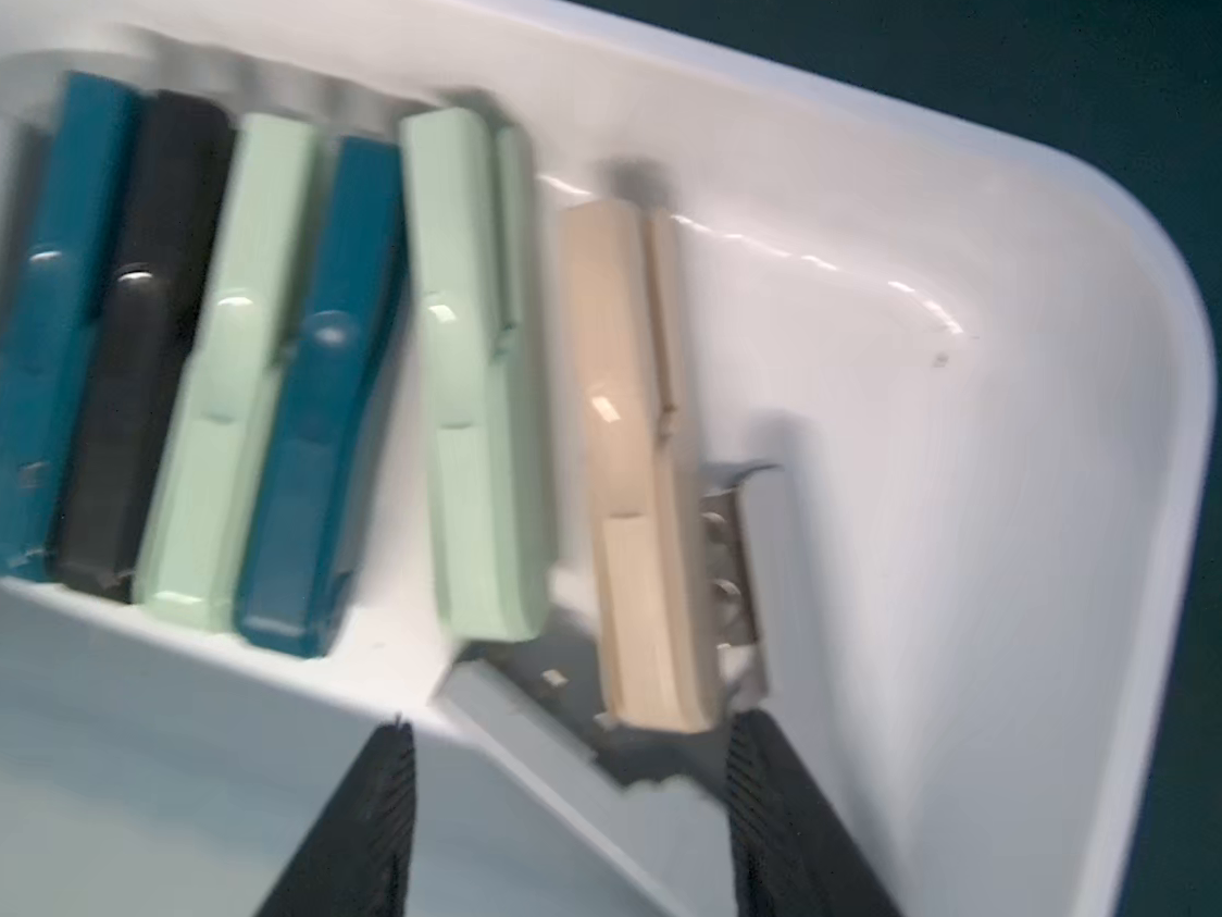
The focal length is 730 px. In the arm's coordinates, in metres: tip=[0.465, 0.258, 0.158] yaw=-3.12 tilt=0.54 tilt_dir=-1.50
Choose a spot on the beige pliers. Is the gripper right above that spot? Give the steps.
Beige pliers: pixel (638, 463)
Where the gripper would land: (566, 586)
Error right in the image ≈ 0.020 m
Error up in the image ≈ 0.036 m
Image right, in the arm's axes = (cos(yaw), sin(yaw)) = (cos(-3.12), sin(-3.12)) = (-1.000, -0.022)
Image up, in the arm's axes = (-sin(yaw), cos(yaw)) = (0.022, -1.000)
Move = error right · image right + error up · image up = 0.020 · (-1.000, -0.022) + 0.036 · (0.022, -1.000) = (-0.019, -0.036) m
Target = tip + move = (0.465, 0.258) + (-0.019, -0.036) = (0.446, 0.222) m
Length of the move = √((-0.019)² + (-0.036)²) = 0.041 m
Lined up (within 0.02 m)? 0.041 ≥ 0.02, so no
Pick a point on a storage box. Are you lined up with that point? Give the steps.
Storage box: pixel (7, 756)
Where the gripper would land: (566, 586)
Error right in the image ≈ -0.168 m
Error up in the image ≈ -0.049 m
Image right, in the arm's axes = (cos(yaw), sin(yaw)) = (cos(-3.12), sin(-3.12)) = (-1.000, -0.022)
Image up, in the arm's axes = (-sin(yaw), cos(yaw)) = (0.022, -1.000)
Move = error right · image right + error up · image up = -0.168 · (-1.000, -0.022) + (-0.049) · (0.022, -1.000) = (0.167, 0.053) m
Target = tip + move = (0.465, 0.258) + (0.167, 0.053) = (0.632, 0.311) m
Length of the move = √(0.167² + 0.053²) = 0.175 m
Lined up (within 0.02 m)? 0.175 ≥ 0.02, so no
